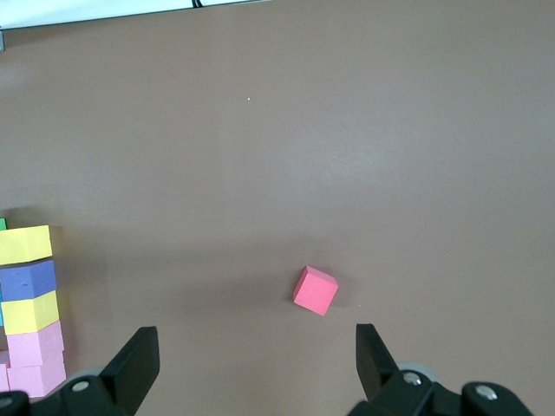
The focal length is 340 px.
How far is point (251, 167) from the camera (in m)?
0.639
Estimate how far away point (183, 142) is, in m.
0.642
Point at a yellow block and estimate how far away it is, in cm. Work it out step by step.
Pixel: (29, 315)
Edges: (27, 299), (34, 331)
Span in the image = sqrt((34 - 27)**2 + (331 - 299)**2) = 33 px
True span ~ 6.0 cm
Depth = focal length * true span / span in the image = 340 * 6.0 / 33 = 61.8 cm
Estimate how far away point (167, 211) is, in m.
0.651
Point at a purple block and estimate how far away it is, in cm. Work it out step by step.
Pixel: (31, 281)
Edges: (25, 265), (30, 298)
Span in the image = sqrt((30 - 25)**2 + (298 - 265)**2) = 33 px
True span ~ 6.0 cm
Depth = focal length * true span / span in the image = 340 * 6.0 / 33 = 61.8 cm
